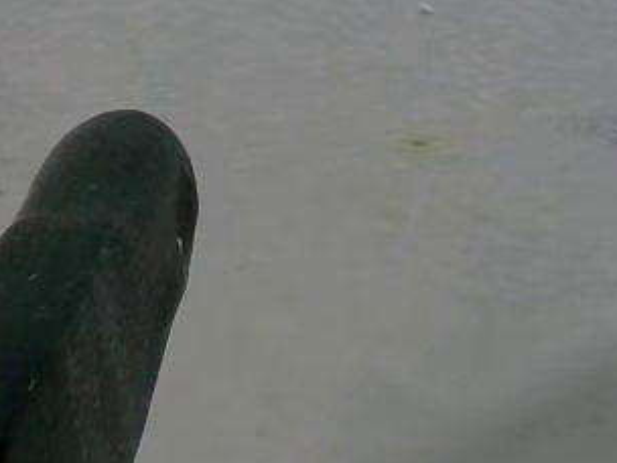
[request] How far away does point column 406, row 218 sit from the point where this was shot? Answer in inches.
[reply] 14.9
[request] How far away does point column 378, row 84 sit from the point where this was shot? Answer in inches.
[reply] 13.1
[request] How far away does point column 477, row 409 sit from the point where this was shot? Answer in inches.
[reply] 18.2
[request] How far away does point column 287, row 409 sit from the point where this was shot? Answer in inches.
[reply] 20.1
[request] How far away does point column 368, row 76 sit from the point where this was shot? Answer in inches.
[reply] 13.1
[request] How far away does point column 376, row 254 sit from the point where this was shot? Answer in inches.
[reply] 15.8
